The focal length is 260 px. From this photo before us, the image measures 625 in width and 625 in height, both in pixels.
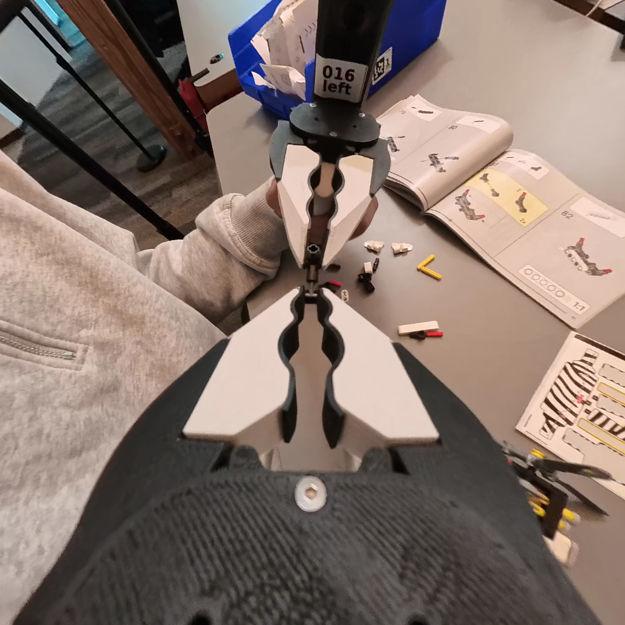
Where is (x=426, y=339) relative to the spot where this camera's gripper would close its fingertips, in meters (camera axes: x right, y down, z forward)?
(0.117, 0.042, 0.117)

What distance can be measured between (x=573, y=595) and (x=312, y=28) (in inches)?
19.58

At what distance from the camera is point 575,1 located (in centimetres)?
38.3

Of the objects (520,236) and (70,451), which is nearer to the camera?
(70,451)

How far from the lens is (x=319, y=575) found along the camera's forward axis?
41 millimetres

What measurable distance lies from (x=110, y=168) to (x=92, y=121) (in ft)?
3.061

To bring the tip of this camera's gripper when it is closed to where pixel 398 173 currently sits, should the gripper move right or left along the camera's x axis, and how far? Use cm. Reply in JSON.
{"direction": "right", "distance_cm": 10.8}

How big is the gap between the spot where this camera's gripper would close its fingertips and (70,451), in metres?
0.186

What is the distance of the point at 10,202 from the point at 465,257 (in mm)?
408

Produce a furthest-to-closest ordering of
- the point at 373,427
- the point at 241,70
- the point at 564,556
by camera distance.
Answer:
the point at 241,70 > the point at 564,556 > the point at 373,427

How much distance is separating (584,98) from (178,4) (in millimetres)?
1049

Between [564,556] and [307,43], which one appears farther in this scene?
[307,43]

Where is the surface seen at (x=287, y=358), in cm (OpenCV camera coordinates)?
(-1.0, 1.8, 10.3)

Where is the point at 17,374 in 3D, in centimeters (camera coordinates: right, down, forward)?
(-18.5, 3.9, 16.4)

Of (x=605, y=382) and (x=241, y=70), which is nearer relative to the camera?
(x=605, y=382)

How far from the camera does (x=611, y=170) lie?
0.281 metres

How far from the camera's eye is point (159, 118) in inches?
59.53

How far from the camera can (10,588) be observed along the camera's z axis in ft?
0.404

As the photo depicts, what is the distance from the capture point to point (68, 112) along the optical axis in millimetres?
2681

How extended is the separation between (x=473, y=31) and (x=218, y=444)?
661 mm

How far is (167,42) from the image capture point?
1652 mm

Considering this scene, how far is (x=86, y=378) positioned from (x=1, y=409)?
4.7 cm

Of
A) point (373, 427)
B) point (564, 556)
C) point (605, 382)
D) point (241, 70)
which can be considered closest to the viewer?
point (373, 427)

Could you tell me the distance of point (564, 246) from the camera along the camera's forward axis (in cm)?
26.4

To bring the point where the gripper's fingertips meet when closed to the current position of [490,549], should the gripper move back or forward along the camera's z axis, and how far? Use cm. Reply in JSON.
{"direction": "back", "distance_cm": 10.9}

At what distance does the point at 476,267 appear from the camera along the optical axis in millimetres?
284

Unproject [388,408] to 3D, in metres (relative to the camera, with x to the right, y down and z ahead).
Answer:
(0.021, 0.026, 0.071)
